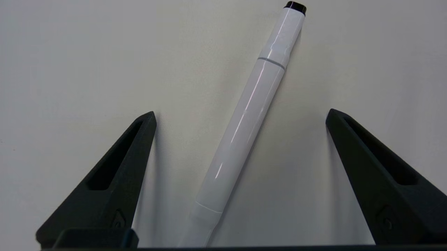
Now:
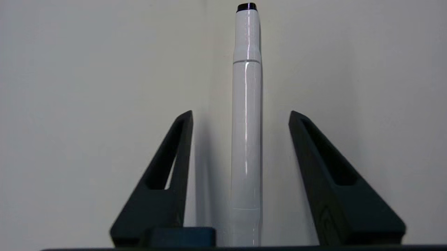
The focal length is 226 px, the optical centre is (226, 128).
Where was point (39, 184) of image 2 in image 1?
out of view
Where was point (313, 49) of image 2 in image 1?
out of view
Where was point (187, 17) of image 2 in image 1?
out of view
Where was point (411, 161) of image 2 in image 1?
out of view
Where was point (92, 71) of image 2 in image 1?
out of view
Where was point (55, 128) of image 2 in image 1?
out of view
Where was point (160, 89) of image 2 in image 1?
out of view
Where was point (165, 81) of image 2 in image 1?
out of view
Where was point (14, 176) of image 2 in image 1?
out of view
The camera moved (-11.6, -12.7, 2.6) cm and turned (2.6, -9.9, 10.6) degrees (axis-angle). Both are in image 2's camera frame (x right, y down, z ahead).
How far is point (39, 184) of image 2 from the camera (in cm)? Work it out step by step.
In image 1: out of view, so can't triangulate
Depth ≈ 17.4 cm
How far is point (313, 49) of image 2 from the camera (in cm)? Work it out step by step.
In image 1: out of view, so can't triangulate
Depth ≈ 14.0 cm
